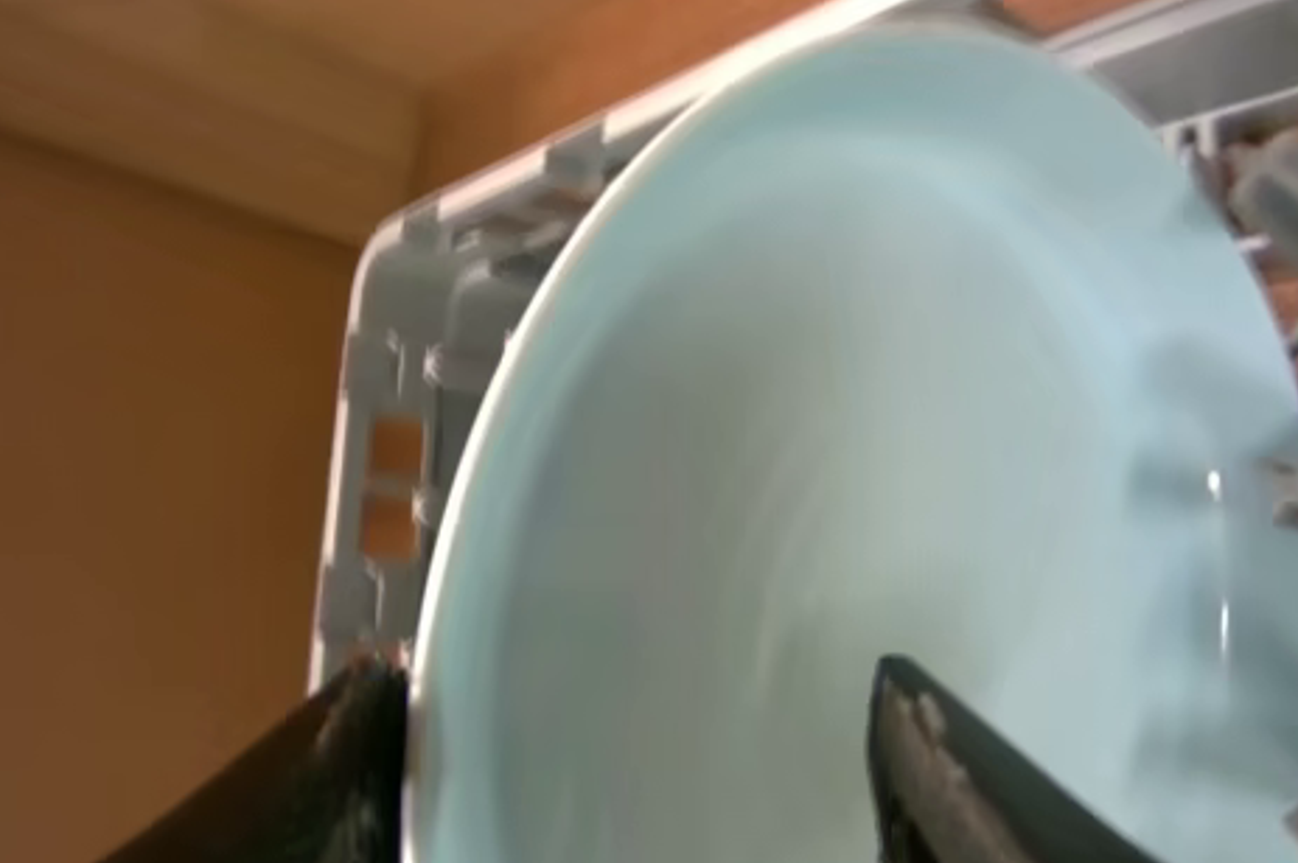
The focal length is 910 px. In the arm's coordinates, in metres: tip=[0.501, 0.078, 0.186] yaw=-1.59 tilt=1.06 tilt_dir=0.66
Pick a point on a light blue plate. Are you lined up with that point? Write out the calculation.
Light blue plate: at (817, 522)
Where the gripper would land if lowered vertically: (1224, 675)
Error right in the picture ≈ -0.006 m
Error up in the picture ≈ 0.024 m
Picture right, in the arm's axes = (cos(yaw), sin(yaw)) = (cos(-1.59), sin(-1.59)) = (-0.019, -1.000)
Picture up, in the arm's axes = (-sin(yaw), cos(yaw)) = (1.000, -0.019)
Move = error right × picture right + error up × picture up = -0.006 × (-0.019, -1.000) + 0.024 × (1.000, -0.019) = (0.024, 0.006) m
New position = tip + move = (0.501, 0.078) + (0.024, 0.006) = (0.525, 0.084) m
Length of the move = √(0.024² + 0.006²) = 0.025 m
Lined up (within 0.02 m)? 0.025 ≥ 0.02, so no
